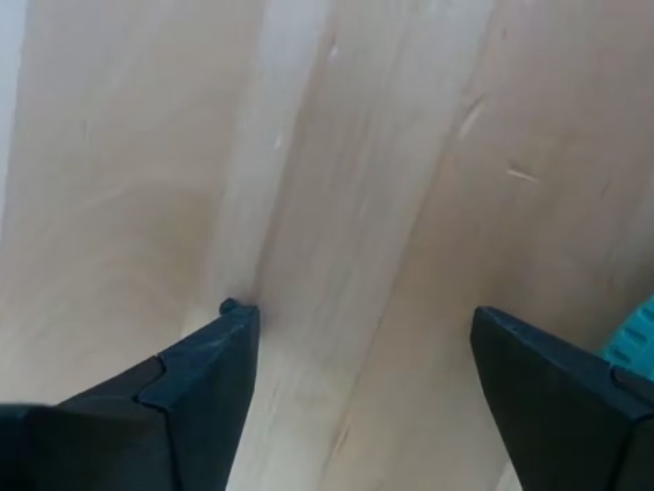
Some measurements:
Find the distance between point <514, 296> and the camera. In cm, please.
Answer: Approx. 11 cm
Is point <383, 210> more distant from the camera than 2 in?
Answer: Yes
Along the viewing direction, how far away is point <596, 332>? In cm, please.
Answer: Approx. 11 cm
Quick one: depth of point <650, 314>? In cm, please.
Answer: Approx. 10 cm
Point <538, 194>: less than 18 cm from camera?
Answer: Yes
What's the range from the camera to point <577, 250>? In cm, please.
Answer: Approx. 11 cm
